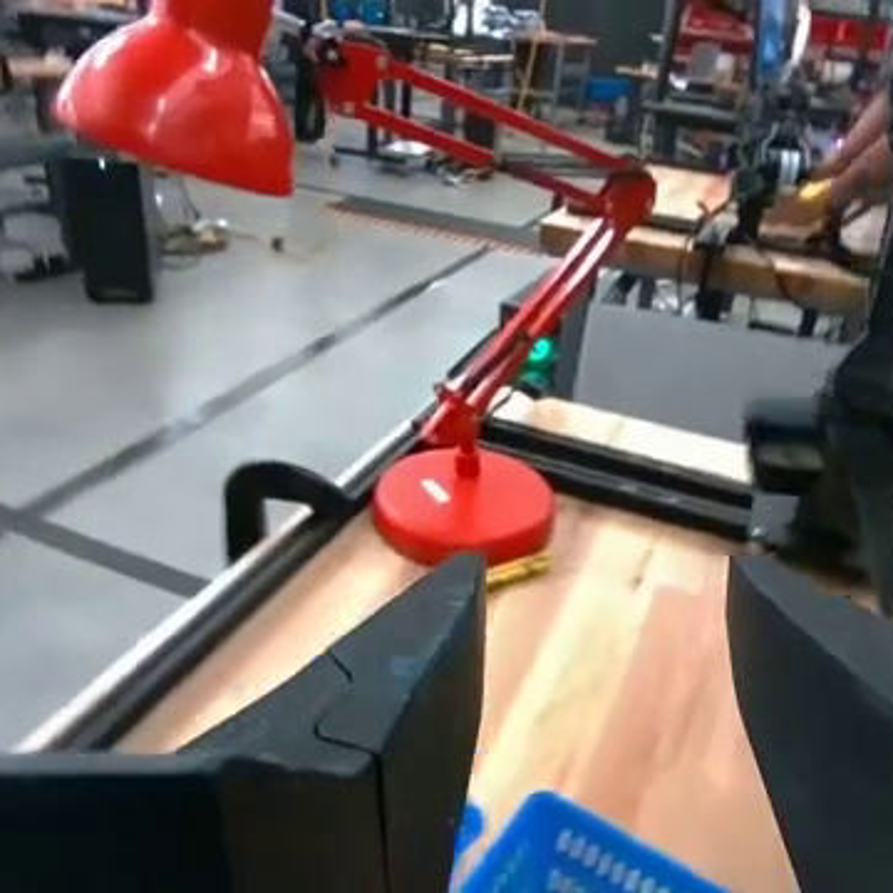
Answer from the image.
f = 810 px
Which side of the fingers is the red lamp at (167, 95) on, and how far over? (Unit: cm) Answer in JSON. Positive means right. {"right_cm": -19.4}
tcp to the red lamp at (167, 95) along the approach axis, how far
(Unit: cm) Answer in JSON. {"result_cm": 33.2}
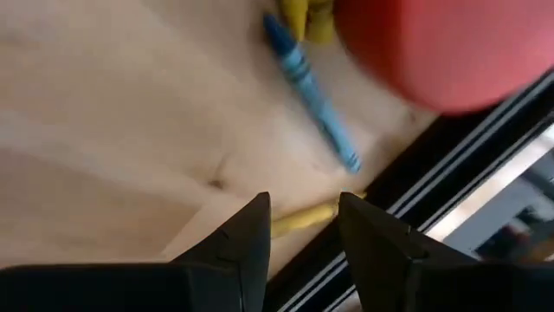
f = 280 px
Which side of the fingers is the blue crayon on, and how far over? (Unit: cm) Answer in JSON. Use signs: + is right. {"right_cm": -0.6}
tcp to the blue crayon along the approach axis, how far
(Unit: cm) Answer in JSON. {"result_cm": 1.4}
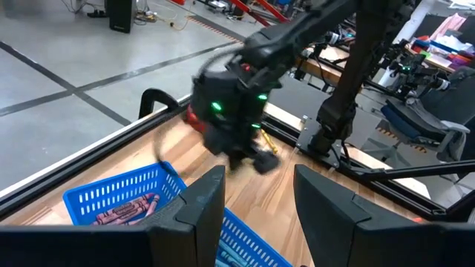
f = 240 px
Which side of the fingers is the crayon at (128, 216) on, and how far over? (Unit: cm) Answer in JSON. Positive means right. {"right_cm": -17.9}
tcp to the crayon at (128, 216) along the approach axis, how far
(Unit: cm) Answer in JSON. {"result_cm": 20.1}
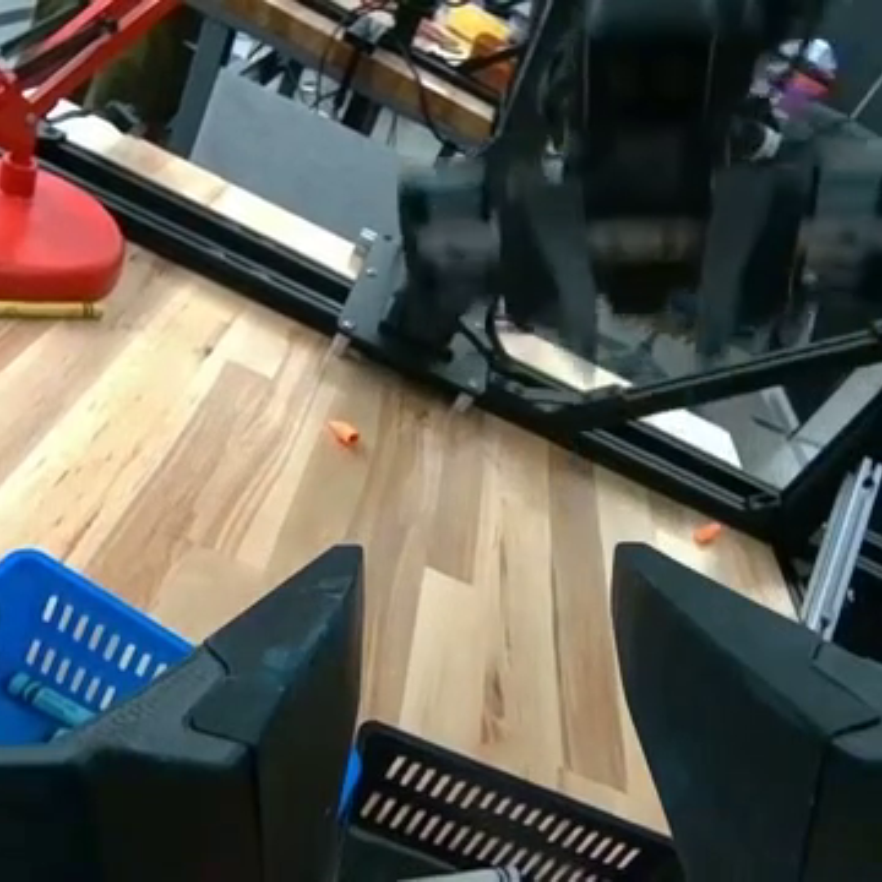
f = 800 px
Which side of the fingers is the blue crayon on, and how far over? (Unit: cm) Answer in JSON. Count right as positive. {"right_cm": -16.7}
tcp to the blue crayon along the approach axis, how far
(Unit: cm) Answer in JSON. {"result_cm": 16.4}
